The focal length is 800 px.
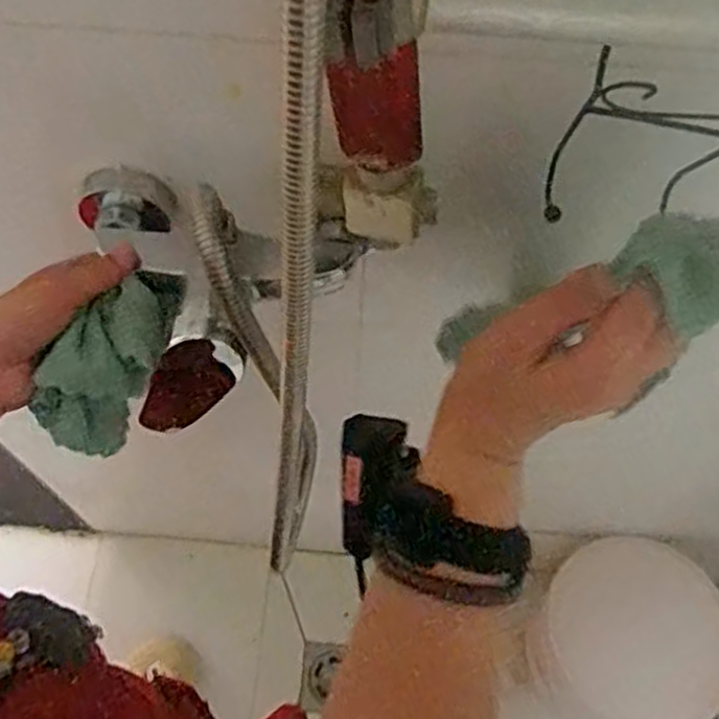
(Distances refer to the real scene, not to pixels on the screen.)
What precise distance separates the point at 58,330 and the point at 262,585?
1.104 metres

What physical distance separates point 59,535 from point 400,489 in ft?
4.107

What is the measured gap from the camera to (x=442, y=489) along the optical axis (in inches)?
15.24

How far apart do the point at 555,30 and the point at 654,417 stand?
3.697 ft

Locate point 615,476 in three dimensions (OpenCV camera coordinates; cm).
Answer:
(40.6, 18.1, 130.3)

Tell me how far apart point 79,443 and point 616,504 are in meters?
1.036

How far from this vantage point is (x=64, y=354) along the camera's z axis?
0.457 metres

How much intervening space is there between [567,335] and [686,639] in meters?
0.989

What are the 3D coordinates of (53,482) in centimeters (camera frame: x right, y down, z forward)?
(-43.8, 17.2, 116.2)

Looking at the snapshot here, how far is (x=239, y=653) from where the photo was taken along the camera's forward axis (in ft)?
4.750

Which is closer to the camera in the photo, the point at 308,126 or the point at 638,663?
the point at 308,126

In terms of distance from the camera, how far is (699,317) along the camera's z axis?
0.341m

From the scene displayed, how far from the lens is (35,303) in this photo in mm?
456

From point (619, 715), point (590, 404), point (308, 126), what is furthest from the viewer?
point (619, 715)

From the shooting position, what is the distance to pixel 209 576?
1.489 meters

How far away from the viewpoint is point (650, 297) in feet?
1.091

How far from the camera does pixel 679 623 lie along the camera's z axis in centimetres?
119.2

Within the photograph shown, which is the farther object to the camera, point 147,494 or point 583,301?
point 147,494

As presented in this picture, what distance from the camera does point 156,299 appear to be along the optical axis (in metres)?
0.472

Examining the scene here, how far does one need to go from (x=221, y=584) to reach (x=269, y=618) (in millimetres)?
106

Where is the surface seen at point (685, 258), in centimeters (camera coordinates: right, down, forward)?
(13.5, -4.3, 33.1)

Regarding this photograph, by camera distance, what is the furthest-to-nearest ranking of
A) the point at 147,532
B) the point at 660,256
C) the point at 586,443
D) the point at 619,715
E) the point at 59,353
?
the point at 147,532, the point at 586,443, the point at 619,715, the point at 59,353, the point at 660,256

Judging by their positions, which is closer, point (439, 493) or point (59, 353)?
point (439, 493)
